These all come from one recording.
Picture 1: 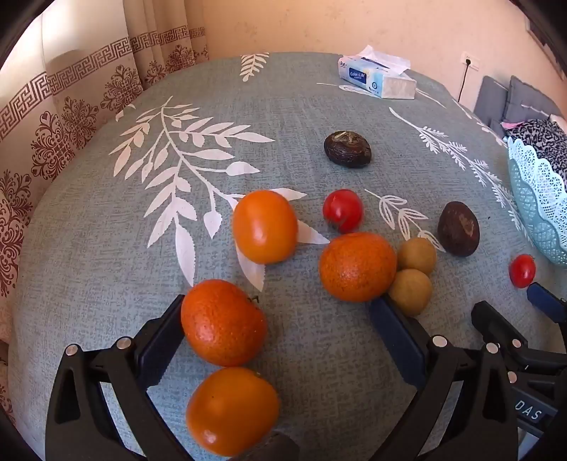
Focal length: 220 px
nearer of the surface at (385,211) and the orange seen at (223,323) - the orange seen at (223,323)
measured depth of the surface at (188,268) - 0.124 m
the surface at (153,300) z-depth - 0.111 m
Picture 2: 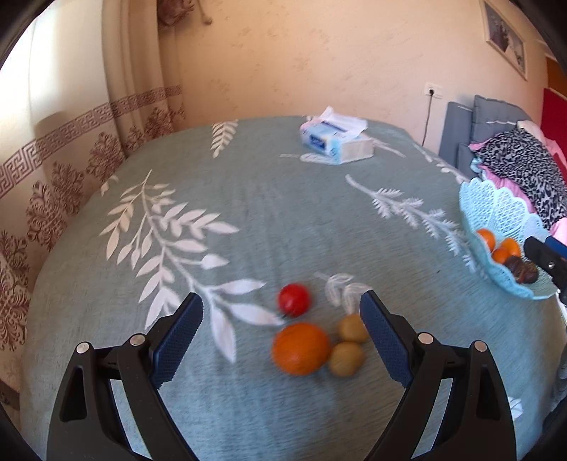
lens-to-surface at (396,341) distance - 0.069 m
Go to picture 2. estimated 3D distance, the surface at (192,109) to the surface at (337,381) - 1.208 m
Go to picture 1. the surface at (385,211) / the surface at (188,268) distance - 0.141 m
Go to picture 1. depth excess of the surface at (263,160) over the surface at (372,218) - 0.038 m
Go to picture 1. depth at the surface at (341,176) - 0.169 m
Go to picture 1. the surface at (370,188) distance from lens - 0.160 m
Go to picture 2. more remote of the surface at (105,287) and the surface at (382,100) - the surface at (382,100)
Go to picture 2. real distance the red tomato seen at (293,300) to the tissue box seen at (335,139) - 0.290 m
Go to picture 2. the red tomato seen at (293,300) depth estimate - 0.163 m
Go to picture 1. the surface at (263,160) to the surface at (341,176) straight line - 0.068 m
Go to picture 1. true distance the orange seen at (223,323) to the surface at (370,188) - 0.143 m
